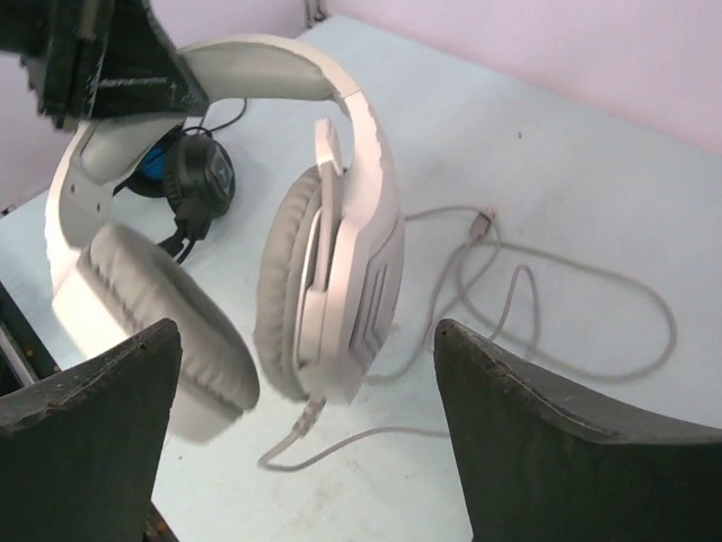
Input: Would the rounded-square white ear cup at (284, 248) need a longer hook than the slim black headphones at (182, 174) to pull it in to the camera?
Output: No
Input: If the two objects switched spots, which would shift left in the camera's view, the white headphones at (332, 262) or the slim black headphones at (182, 174)?
Output: The white headphones
Input: With pixel rows counted downward from the top edge, which has the larger row number, the white headphones at (332, 262) or the slim black headphones at (182, 174)?
Output: The white headphones
Input: Swinging the camera right or left: which one points it more at the slim black headphones at (182, 174)?
Output: Left
